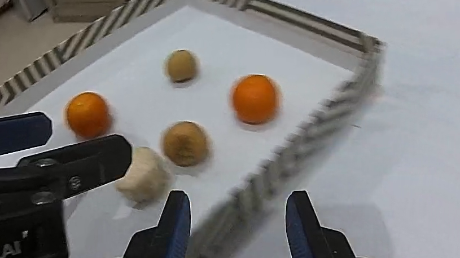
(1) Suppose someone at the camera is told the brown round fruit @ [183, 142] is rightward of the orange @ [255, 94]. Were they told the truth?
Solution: no
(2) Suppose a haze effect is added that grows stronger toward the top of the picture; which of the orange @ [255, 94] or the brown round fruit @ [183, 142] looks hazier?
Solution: the orange
